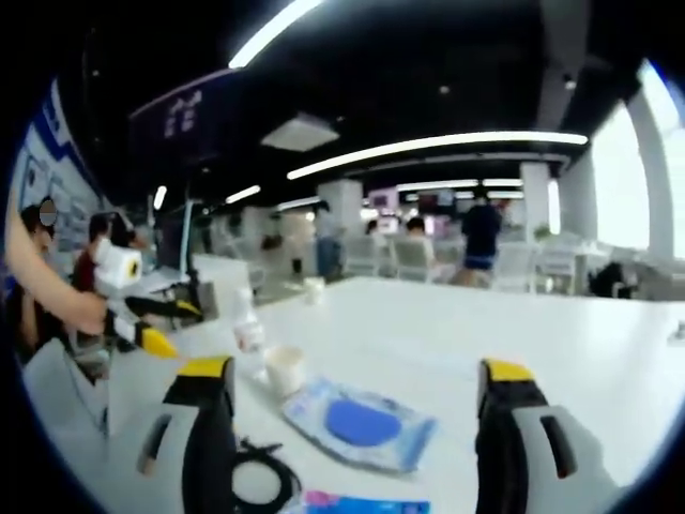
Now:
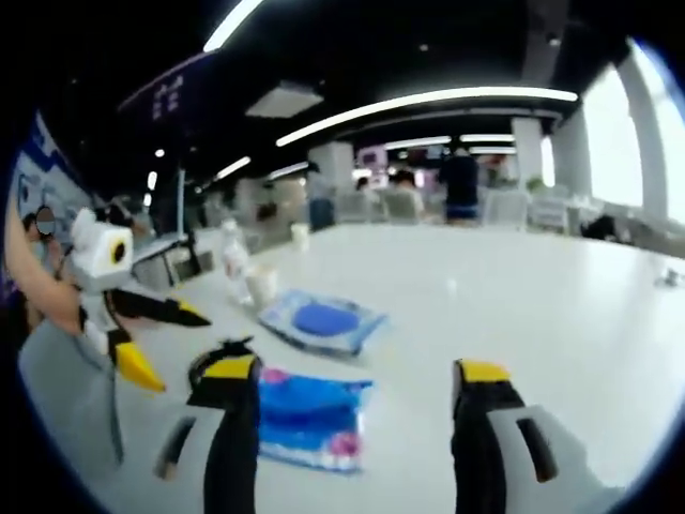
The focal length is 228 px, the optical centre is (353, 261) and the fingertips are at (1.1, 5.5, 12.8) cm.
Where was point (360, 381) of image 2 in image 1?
[415, 502]
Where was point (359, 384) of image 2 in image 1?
[415, 506]
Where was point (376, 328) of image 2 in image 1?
[427, 440]
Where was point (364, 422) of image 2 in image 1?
out of view
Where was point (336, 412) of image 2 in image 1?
out of view
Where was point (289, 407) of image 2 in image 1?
out of view
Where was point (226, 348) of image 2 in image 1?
[250, 453]
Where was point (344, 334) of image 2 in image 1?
[387, 444]
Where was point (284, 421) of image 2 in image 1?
out of view
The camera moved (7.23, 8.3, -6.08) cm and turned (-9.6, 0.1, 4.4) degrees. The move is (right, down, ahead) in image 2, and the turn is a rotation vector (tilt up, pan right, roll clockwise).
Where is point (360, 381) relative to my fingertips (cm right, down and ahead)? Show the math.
Match in image 1: (415, 502)
Lens distortion: too large to triangulate
Estimated depth ≈ 21.5 cm
Right of the camera ≈ 0.7 cm
Down from the camera ≈ 12.7 cm
Offset = (right, down, depth) - fingertips = (0.7, 12.7, 21.5) - (1.1, 5.5, 12.8) = (-0.4, 7.2, 8.7) cm
Between the fingers? no
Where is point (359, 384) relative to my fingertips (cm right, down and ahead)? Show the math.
Match in image 1: (415, 506)
Lens distortion: too large to triangulate
Estimated depth ≈ 21.1 cm
Right of the camera ≈ 0.6 cm
Down from the camera ≈ 12.8 cm
Offset = (right, down, depth) - fingertips = (0.6, 12.8, 21.1) - (1.1, 5.5, 12.8) = (-0.5, 7.3, 8.3) cm
Between the fingers? no
